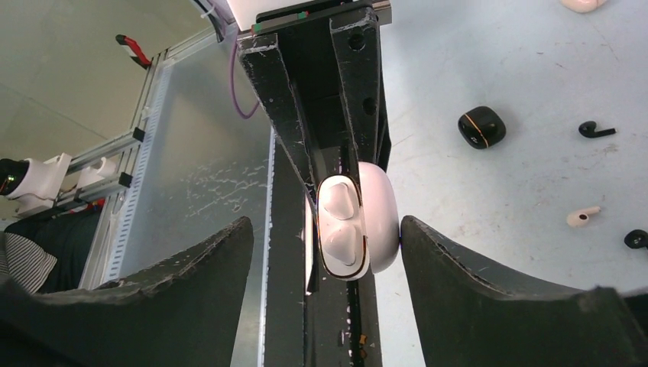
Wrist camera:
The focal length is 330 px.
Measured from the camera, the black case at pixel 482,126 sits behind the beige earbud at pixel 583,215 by 6.7 cm.
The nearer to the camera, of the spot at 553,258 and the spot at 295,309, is the spot at 553,258.
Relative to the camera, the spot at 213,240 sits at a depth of 11.2 cm.
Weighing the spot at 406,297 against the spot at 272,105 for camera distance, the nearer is the spot at 272,105.
